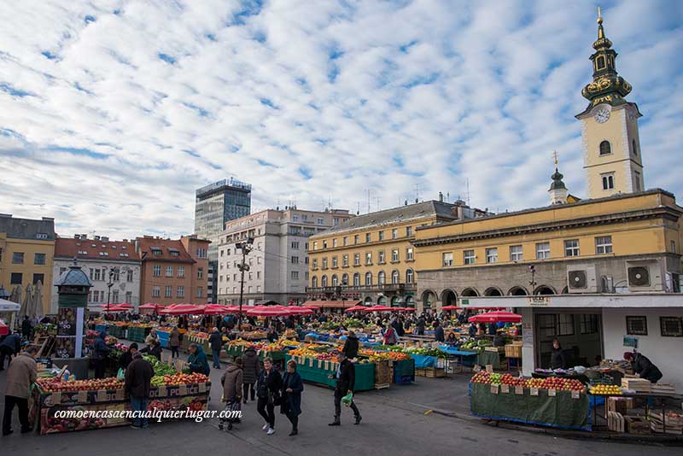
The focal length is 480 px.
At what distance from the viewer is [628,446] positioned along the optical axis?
388 inches

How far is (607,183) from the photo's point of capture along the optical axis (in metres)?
56.2

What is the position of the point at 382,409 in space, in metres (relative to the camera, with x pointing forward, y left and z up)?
(13.36, -1.13, -5.04)

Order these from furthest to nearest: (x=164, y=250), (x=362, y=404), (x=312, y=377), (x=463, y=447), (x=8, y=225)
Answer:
1. (x=164, y=250)
2. (x=8, y=225)
3. (x=312, y=377)
4. (x=362, y=404)
5. (x=463, y=447)

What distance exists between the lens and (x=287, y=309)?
30797 mm

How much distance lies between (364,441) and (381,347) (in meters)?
11.9

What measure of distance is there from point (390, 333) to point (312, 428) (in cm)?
1192

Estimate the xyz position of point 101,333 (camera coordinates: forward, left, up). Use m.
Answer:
(16.84, 8.41, -3.69)

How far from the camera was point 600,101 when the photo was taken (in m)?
56.5

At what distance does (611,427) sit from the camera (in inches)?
419

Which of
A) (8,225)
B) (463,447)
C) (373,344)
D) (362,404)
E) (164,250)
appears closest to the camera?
(463,447)

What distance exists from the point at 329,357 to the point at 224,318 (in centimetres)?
2638

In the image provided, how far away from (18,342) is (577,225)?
39.9m

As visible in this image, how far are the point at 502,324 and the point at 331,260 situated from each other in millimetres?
42183

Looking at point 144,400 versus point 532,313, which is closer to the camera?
point 144,400

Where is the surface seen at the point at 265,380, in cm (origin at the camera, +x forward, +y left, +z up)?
(1064, 167, -337)

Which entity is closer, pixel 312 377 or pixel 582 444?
pixel 582 444

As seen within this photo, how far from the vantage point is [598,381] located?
12.8 meters

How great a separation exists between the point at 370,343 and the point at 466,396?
9.81 metres

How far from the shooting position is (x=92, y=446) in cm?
933

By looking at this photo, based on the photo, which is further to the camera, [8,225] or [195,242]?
[195,242]

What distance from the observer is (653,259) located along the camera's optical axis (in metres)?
35.2

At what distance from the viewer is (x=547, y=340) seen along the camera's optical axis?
16297 mm
